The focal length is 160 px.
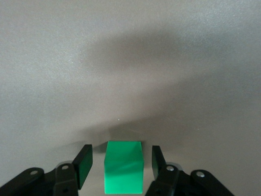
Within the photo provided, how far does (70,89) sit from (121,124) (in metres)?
0.059

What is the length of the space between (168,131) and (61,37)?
0.431ft

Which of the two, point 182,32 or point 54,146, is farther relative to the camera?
point 54,146

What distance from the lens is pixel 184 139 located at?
159 mm

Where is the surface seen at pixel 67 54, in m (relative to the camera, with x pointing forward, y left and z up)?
(0.140, 0.057, 0.040)

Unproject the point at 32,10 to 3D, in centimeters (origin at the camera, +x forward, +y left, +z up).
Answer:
(13.3, 8.4, 7.6)

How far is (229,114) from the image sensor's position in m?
0.153

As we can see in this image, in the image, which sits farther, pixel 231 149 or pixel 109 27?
pixel 231 149

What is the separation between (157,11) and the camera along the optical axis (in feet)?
0.435

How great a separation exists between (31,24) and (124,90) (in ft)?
0.322

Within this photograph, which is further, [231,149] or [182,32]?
[231,149]

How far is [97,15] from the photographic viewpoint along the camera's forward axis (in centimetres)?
13.3

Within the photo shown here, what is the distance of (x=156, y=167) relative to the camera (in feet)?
0.413

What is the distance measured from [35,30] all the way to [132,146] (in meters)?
0.136

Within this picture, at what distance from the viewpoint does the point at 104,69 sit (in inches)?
5.63

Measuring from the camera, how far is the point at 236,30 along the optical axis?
13.5cm

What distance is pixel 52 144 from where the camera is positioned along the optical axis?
16.1 centimetres
